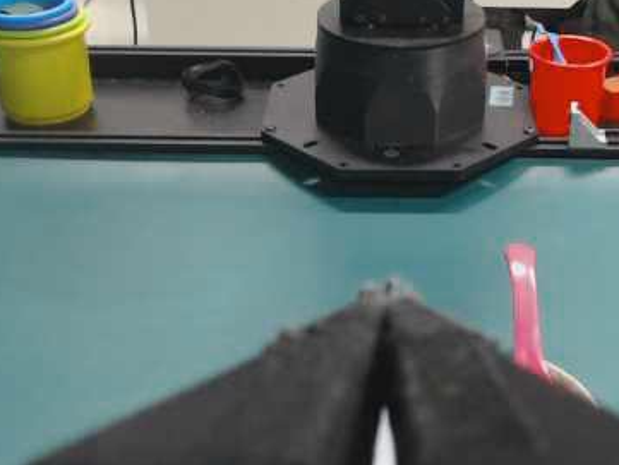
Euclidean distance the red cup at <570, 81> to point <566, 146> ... 51 mm.
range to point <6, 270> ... 689 mm.
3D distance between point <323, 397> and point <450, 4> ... 673 mm.
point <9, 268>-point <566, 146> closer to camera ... Point <9, 268>.
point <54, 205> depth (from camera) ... 757 mm.
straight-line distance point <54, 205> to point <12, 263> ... 74 mm.
